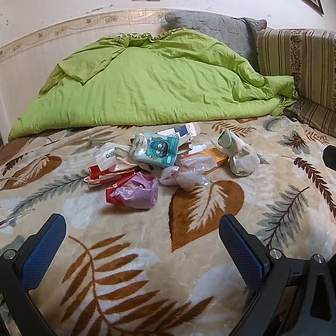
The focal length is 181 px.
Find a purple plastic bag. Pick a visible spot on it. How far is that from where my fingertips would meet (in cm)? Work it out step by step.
Where the fingertips would meet: pixel (142, 210), depth ≈ 13.1 cm
Purple plastic bag: pixel (137, 192), depth ≈ 22.6 cm
Ahead = object depth - fingertip depth = 22.6 - 13.1 = 9.5 cm
Right of the fingertips ≈ -0.7 cm
Down from the fingertips ≈ 0.2 cm
Distance = √(ahead² + right² + down²) = √(9.5² + (-0.7)² + 0.2²) = 9.5 cm
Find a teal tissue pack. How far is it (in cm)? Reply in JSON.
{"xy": [156, 149], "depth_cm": 32.0}
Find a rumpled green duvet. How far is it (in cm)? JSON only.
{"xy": [150, 85], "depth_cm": 64.1}
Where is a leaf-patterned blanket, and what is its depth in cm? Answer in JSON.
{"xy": [203, 211], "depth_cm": 23.7}
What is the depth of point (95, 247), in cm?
19.5
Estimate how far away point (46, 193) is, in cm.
30.1
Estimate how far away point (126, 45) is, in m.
0.700
